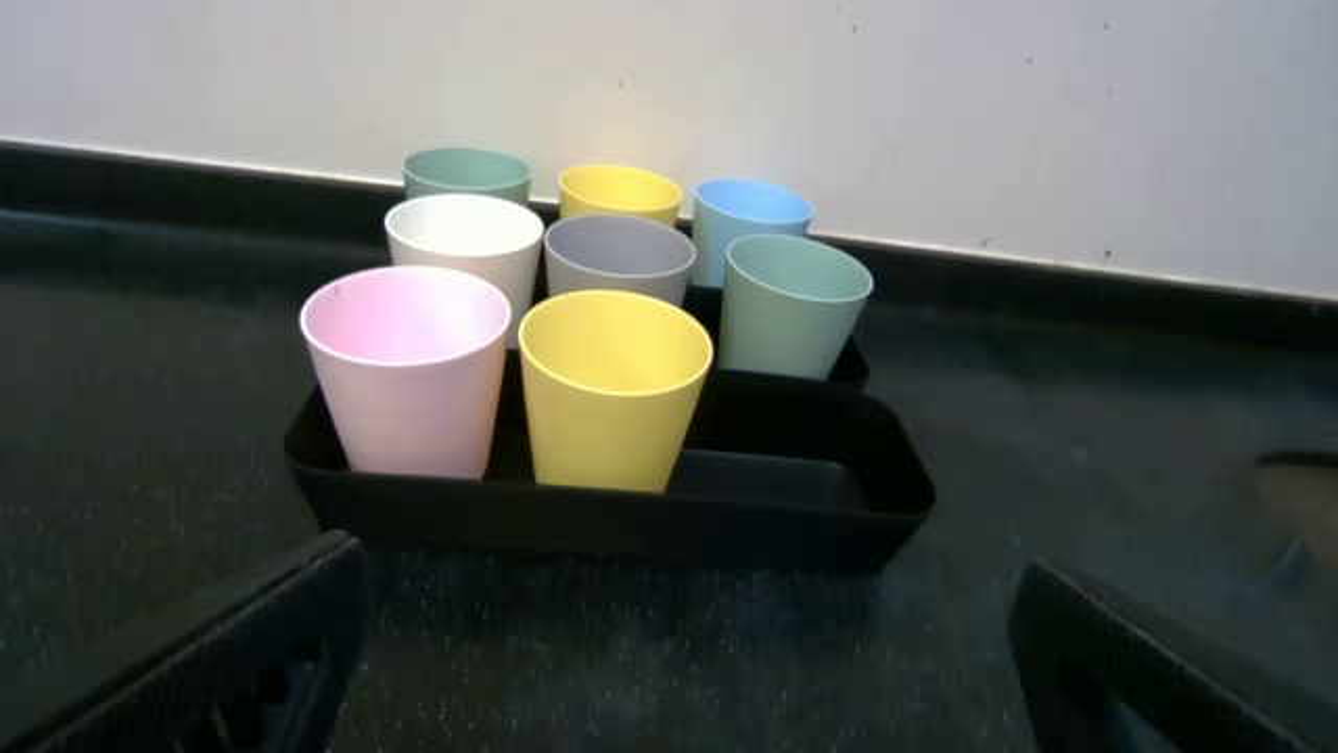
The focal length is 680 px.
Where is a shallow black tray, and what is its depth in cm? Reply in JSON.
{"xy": [801, 488], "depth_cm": 34.2}
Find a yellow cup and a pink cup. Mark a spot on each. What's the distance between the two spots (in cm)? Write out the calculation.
Yellow cup: pixel (615, 348), depth ≈ 31.0 cm
Pink cup: pixel (402, 323), depth ≈ 29.1 cm
Difference across the image ≈ 9.1 cm
Depth difference = 31.0 − 29.1 = 1.9 cm
Total distance = √(difference across the image² + depth difference²) = √(9.1² + 1.9²) = 9.3 cm
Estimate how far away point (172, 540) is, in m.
0.268
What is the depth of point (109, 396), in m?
0.338
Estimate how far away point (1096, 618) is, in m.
0.073
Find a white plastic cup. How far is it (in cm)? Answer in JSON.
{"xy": [471, 233], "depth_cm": 37.0}
